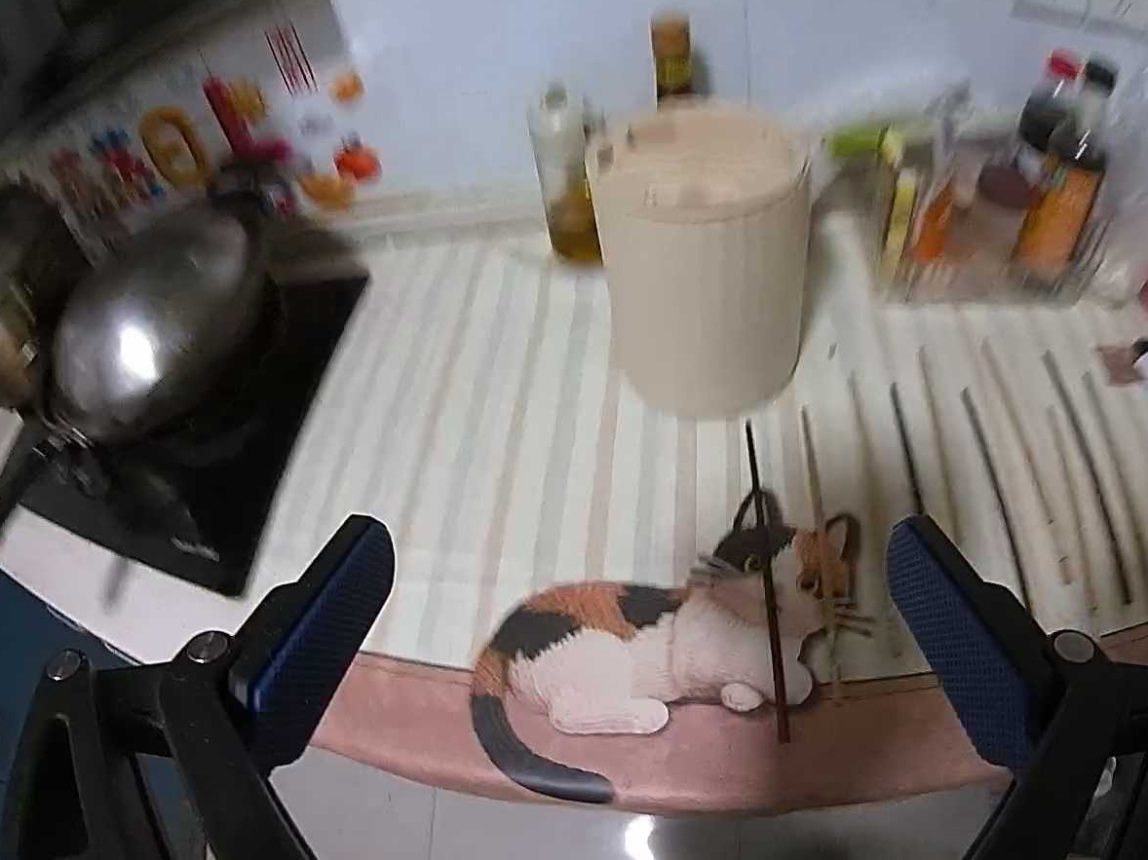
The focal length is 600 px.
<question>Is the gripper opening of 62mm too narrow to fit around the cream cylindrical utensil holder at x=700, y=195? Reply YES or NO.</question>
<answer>YES</answer>
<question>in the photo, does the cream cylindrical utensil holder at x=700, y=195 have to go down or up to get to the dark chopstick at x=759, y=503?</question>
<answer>down</answer>
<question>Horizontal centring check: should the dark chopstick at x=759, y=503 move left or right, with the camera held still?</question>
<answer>left</answer>
